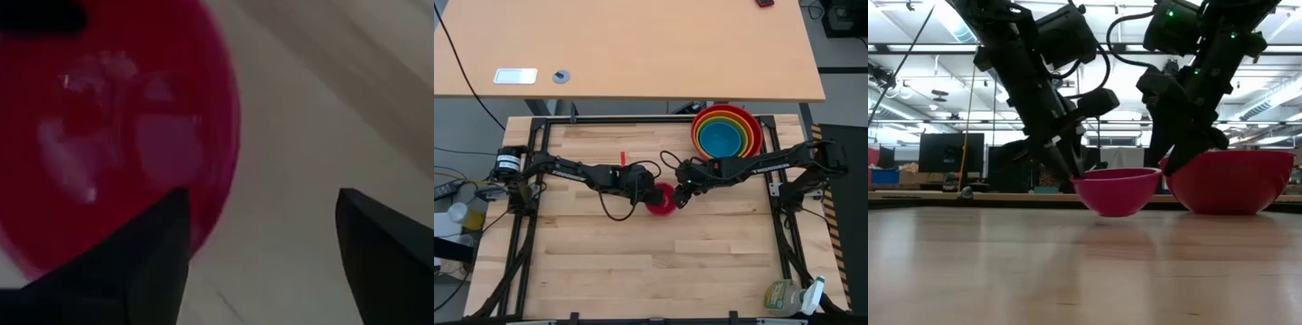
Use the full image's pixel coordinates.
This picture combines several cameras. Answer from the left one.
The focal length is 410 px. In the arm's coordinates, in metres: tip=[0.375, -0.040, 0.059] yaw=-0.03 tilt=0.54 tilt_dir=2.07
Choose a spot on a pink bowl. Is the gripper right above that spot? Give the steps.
Pink bowl: pixel (104, 104)
Going straight down, the gripper lands at: (295, 189)
Gap right in the image ≈ -0.068 m
Gap up in the image ≈ 0.033 m
Image right, in the arm's axes = (cos(yaw), sin(yaw)) = (cos(-0.03), sin(-0.03)) = (1.000, -0.030)
Image up, in the arm's axes = (-sin(yaw), cos(yaw)) = (0.030, 1.000)
Move = gap right * image right + gap up * image up = -0.068 * (1.000, -0.030) + 0.033 * (0.030, 1.000) = (-0.067, 0.035) m
Goal = tip + move = (0.375, -0.040) + (-0.067, 0.035) = (0.308, -0.005) m
Length of the move = sqrt((-0.067)^2 + 0.035^2) = 0.076 m
Lined up (within 0.02 m)? 0.076 >= 0.02, so no
